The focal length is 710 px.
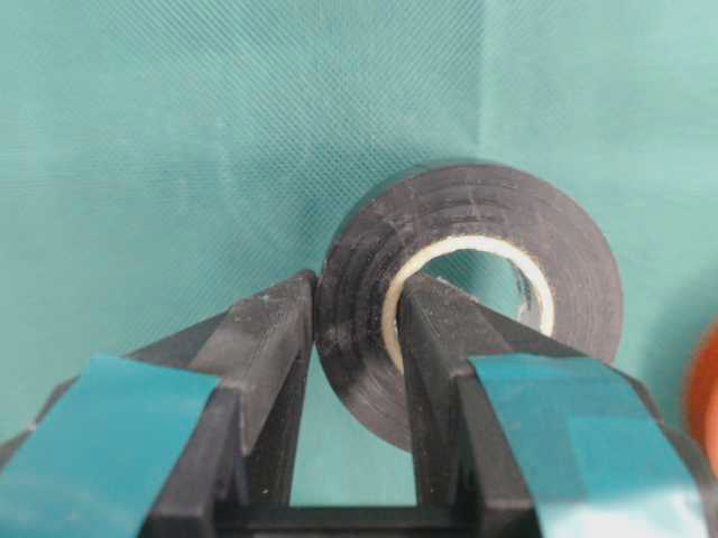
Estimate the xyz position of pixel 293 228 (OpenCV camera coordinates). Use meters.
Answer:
(-0.015, -0.010, 0.194)

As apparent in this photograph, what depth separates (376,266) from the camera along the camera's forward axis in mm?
142

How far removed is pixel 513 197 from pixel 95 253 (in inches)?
4.56

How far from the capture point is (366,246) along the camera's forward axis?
0.463 ft

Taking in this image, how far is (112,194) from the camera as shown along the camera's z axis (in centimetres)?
19.1

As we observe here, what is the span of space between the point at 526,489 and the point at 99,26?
0.159 meters

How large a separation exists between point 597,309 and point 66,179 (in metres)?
0.137

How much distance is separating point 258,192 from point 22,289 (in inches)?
2.79

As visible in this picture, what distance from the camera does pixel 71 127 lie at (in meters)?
0.186

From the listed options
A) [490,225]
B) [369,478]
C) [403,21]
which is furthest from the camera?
[369,478]

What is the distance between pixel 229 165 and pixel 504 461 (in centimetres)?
13.2

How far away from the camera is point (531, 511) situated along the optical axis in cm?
7.0

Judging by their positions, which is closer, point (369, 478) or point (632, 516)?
point (632, 516)

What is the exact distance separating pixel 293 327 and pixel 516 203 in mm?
49

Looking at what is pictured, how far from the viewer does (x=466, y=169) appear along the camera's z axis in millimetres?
138

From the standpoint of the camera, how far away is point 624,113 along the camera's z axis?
7.45 inches

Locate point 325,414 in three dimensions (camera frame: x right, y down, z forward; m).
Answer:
(-0.007, 0.044, 0.208)

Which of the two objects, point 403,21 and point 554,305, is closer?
point 554,305

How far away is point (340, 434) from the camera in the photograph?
0.688 ft

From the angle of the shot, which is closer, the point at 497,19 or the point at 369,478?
the point at 497,19

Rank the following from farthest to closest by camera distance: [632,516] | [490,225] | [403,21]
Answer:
[403,21] → [490,225] → [632,516]

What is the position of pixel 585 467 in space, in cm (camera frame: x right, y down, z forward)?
(2.4, 2.1, 7.3)

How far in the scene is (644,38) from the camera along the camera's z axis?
0.184m
